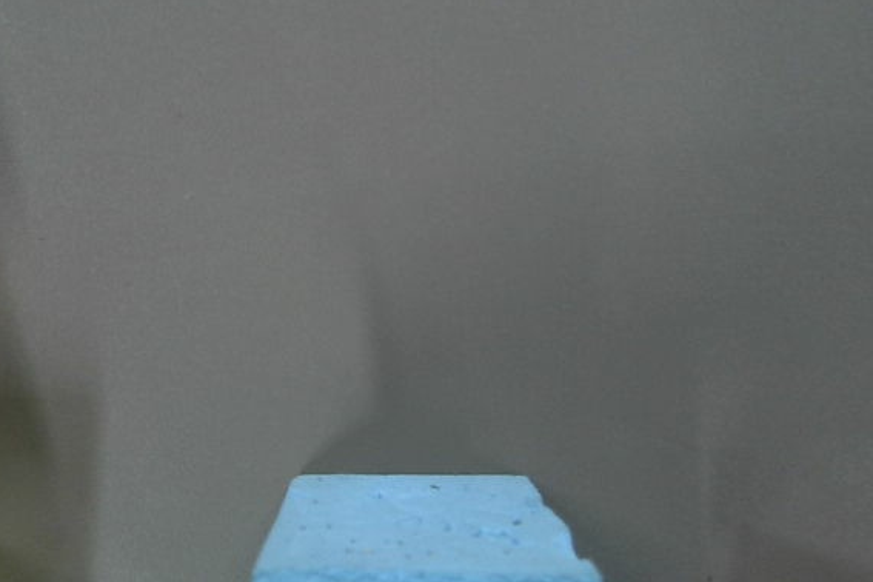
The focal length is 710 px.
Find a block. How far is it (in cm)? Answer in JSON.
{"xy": [365, 548], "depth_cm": 13.0}
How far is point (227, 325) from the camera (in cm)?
18.7
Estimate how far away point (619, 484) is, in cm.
18.3
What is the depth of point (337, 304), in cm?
18.6
